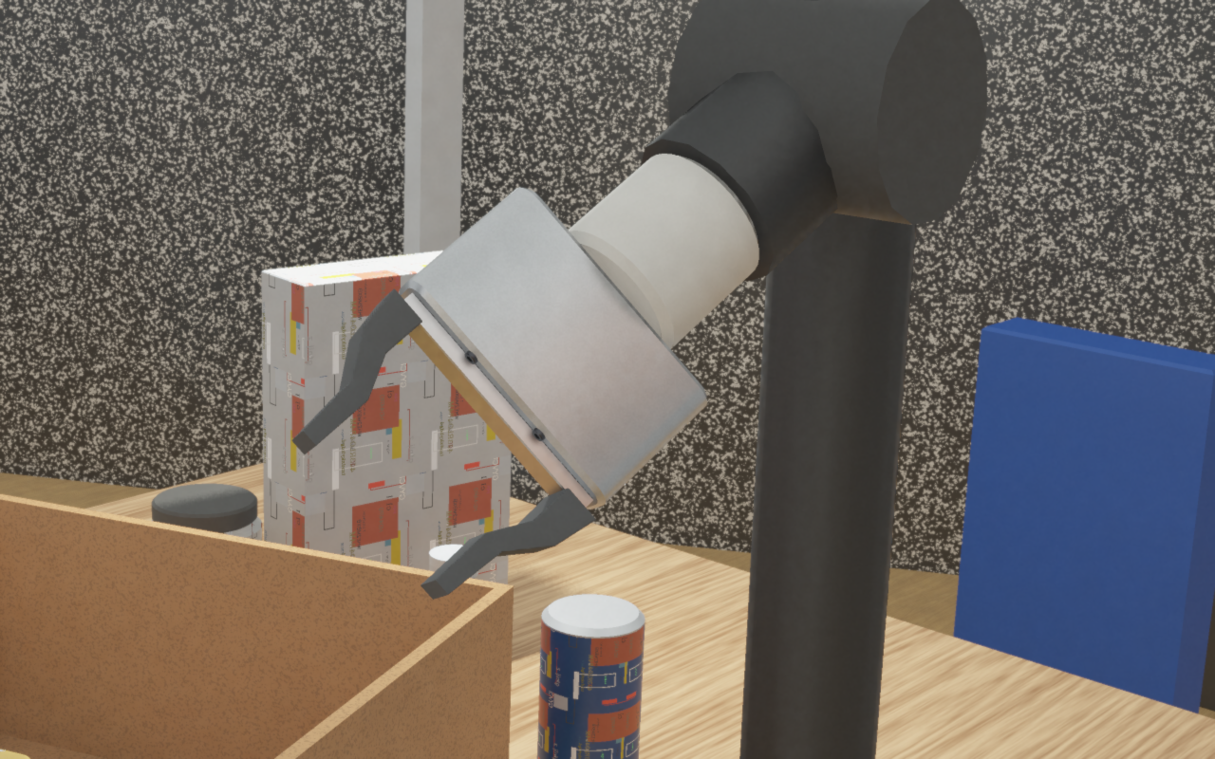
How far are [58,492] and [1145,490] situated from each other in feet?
10.008

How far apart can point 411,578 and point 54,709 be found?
29.4cm

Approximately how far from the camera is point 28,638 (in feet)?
3.988

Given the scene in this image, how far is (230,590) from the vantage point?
3.766ft

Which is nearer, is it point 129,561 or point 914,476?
point 129,561

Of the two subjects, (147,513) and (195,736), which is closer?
(195,736)

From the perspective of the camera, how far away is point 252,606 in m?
1.145

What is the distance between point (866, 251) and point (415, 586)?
1.404ft

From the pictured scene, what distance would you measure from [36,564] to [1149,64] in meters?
3.011

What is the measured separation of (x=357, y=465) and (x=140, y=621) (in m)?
0.182

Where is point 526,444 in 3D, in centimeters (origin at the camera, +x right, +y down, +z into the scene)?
(-2.7, 2.2, 61.6)

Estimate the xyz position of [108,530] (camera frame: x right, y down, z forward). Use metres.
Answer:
(-0.315, 0.096, 1.172)

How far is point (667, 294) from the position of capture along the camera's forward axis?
2.051 ft

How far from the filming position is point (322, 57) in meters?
4.078

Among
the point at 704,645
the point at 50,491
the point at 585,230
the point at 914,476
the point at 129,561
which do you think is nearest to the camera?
the point at 585,230

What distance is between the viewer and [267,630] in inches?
45.06

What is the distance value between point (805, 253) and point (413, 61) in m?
3.253

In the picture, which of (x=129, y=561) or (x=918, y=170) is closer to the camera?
(x=918, y=170)

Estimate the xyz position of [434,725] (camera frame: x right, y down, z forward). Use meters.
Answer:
(-0.094, 0.187, 1.002)

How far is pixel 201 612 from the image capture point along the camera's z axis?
1.160 m

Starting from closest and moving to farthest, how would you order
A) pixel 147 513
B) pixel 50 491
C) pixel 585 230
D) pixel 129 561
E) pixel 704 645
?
pixel 585 230 → pixel 129 561 → pixel 704 645 → pixel 147 513 → pixel 50 491

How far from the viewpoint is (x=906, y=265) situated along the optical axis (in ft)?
2.602

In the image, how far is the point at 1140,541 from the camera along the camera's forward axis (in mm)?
1969
